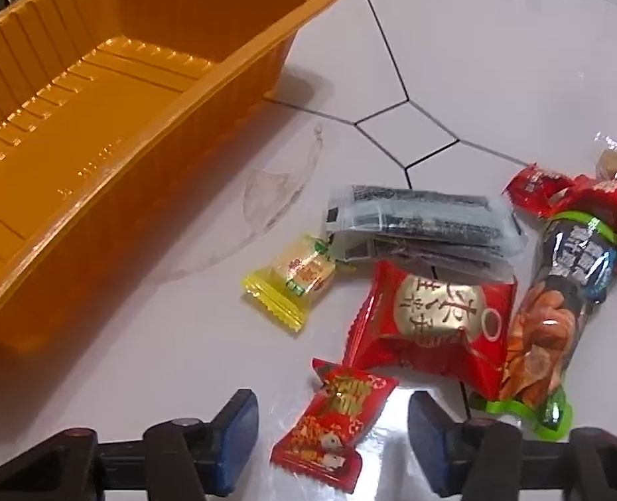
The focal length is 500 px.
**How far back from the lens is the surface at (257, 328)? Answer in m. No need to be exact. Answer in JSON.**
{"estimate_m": 0.21}

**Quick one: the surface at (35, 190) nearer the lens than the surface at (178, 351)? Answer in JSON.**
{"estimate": false}

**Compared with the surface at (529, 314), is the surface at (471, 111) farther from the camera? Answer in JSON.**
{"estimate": true}

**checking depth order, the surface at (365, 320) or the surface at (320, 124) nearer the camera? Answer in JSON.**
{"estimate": "surface at (365, 320)"}

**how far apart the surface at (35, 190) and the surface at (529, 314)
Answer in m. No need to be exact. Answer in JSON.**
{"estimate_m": 0.27}

